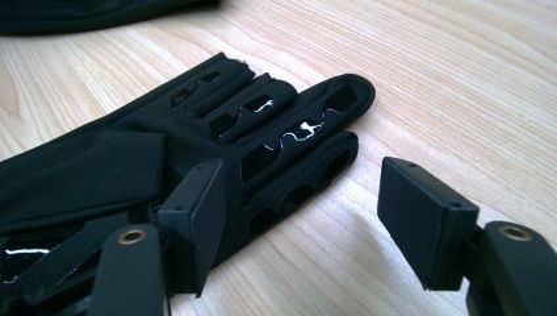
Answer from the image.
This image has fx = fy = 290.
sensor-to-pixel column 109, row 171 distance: 121 millimetres
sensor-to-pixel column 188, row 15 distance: 197 millimetres
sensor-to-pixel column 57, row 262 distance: 96 millimetres
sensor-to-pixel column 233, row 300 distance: 108 millimetres
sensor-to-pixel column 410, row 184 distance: 79 millimetres
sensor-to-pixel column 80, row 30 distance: 196 millimetres
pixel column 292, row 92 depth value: 140 millimetres
